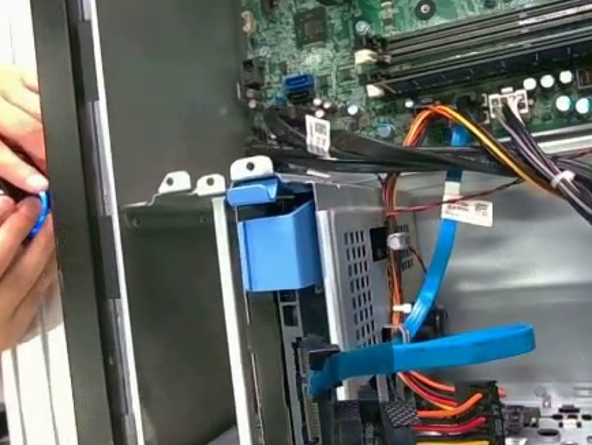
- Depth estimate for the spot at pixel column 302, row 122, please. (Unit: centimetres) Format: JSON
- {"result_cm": 30.9}
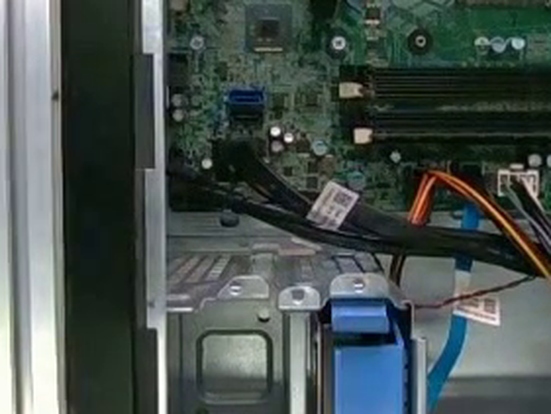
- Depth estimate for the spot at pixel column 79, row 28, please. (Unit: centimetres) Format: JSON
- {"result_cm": 21.0}
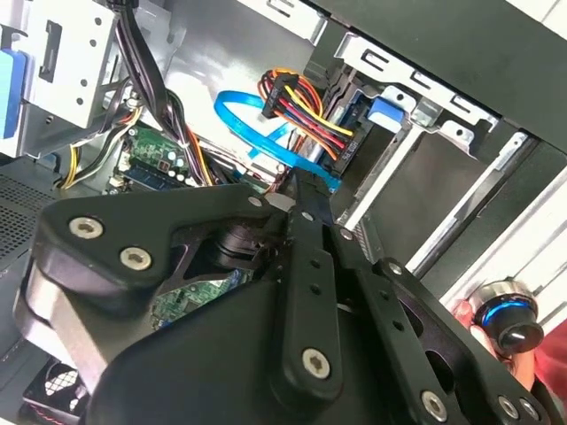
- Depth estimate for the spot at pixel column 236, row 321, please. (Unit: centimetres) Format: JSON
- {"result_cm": 7.2}
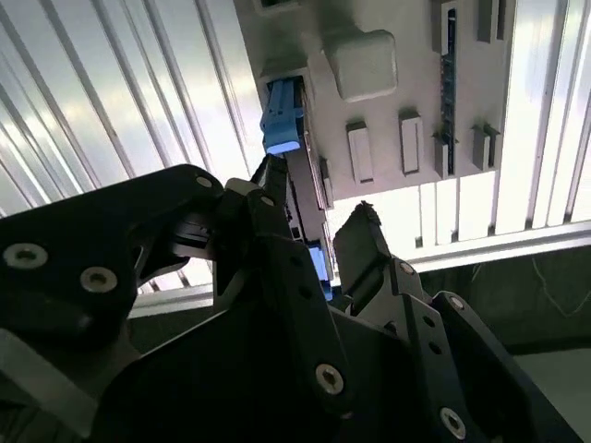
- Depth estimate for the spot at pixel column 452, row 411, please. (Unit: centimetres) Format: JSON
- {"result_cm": 6.8}
